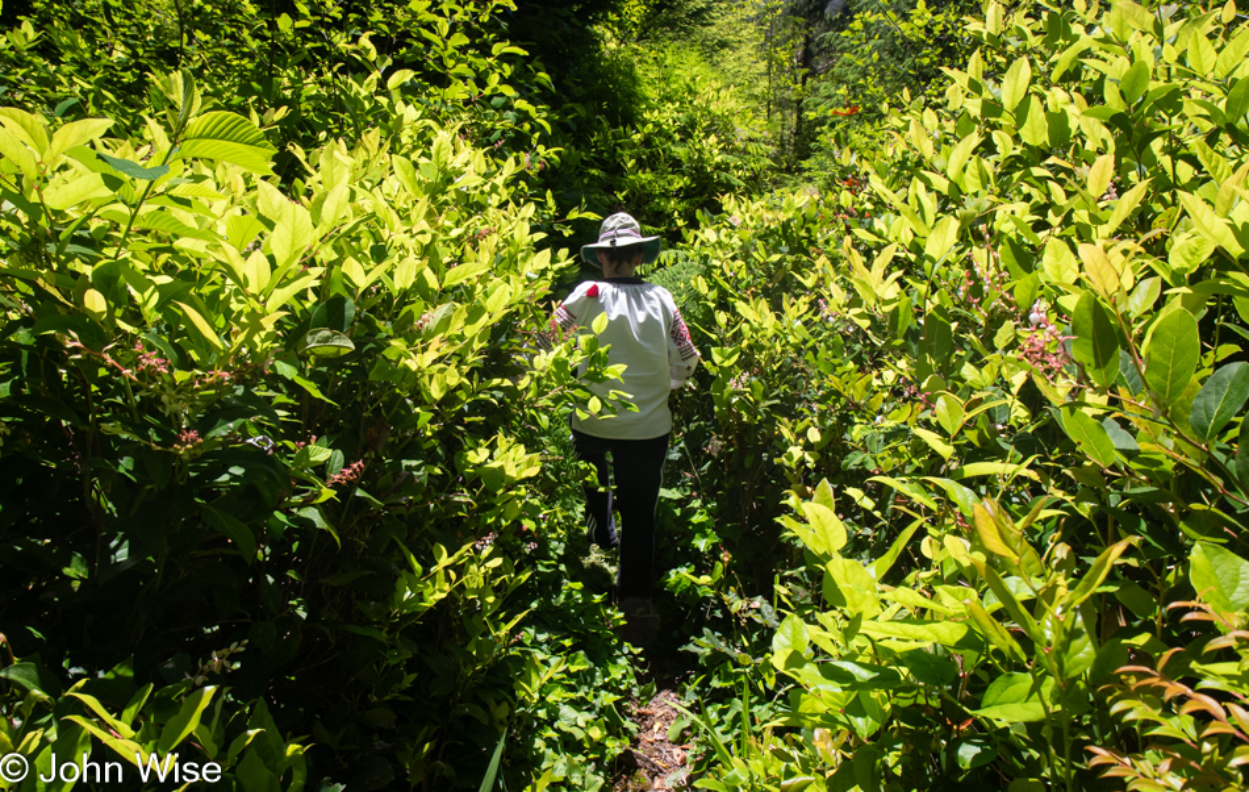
<question>Please tell me how long the wide-brim hat is. (in m) Tell me briefly.</question>
<answer>Maybe 0.33 meters.</answer>
<question>Please tell me how long the woman walking is. (in m) Tell me briefly.</question>
<answer>Maybe 1.64 meters.</answer>
<question>Can you tell how far the woman walking is from the camera, in m? Tell me briefly.</question>
<answer>Roughly 3.26 meters from the viewpoint.</answer>
<question>Grasp planning: width of the white long-sleeve jacket, in m? Tell me briefly.</question>
<answer>It measures about 0.55 meters.</answer>
<question>How far apart are the white long-sleeve jacket seen at (634, 347) and the wide-brim hat seen at (621, 238) in real space, point to point, in m? Tell me briefly.</question>
<answer>They're about 0.49 meters apart.</answer>
<question>the woman walking, width
(in m) Tell me briefly.</question>
<answer>Best guess: 0.50 meters.</answer>
<question>The black pant seen at (626, 499) from the woman walking seen at (646, 386), distance, in m? Tell me briefly.</question>
<answer>It comes to 0.48 meters.</answer>
<question>What's the distance from my viewpoint to the black pant, in m? Tell me briefly.</question>
<answer>It's 3.32 meters away.</answer>
